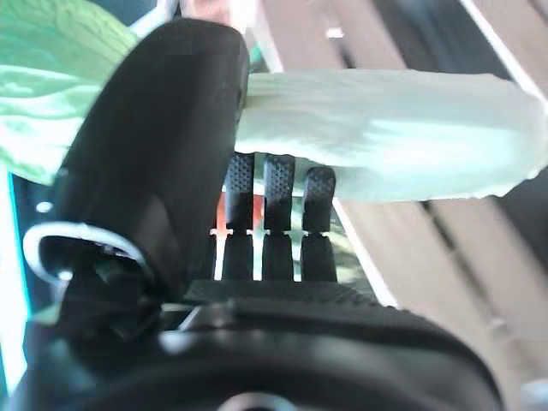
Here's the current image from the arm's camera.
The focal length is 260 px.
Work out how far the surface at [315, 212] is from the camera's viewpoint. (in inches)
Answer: Maybe 5.2 in.
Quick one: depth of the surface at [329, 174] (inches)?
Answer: Somewhere near 4.9 in.
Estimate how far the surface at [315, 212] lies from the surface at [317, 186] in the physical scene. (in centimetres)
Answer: ~1.4 cm
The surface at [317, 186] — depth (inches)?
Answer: About 5.0 in from the camera.
